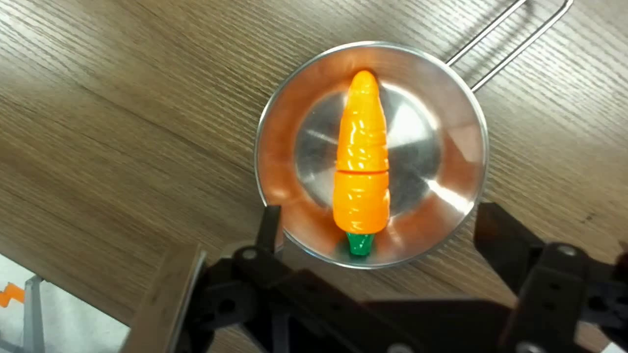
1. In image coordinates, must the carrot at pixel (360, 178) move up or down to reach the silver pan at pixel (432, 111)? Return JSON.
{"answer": "up"}
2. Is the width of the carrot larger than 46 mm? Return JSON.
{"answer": false}
